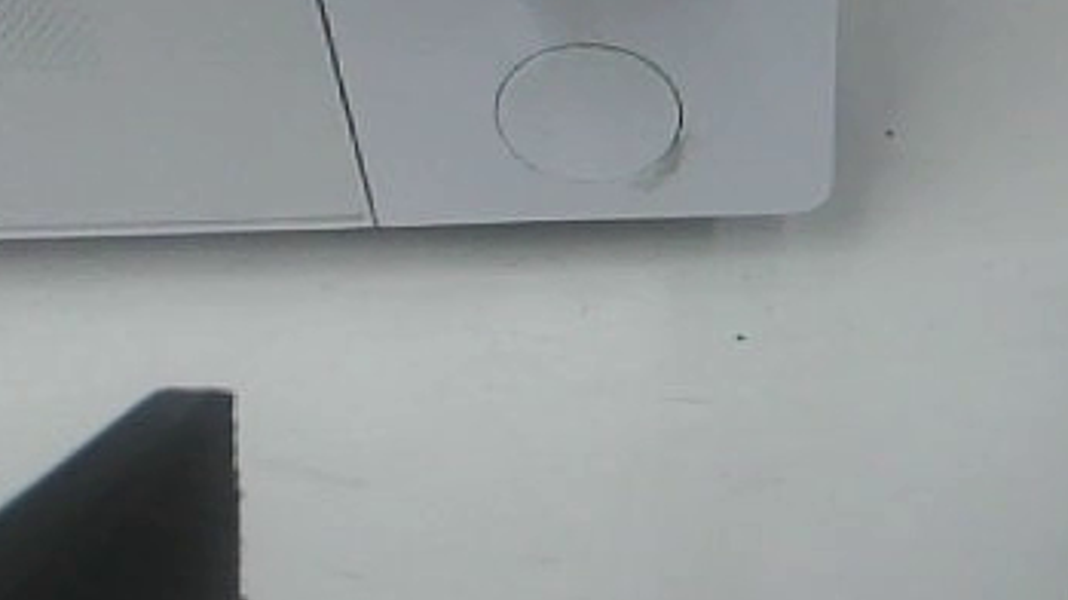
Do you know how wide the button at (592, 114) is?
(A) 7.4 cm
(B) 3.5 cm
B
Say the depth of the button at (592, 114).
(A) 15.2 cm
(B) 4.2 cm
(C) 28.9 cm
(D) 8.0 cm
C
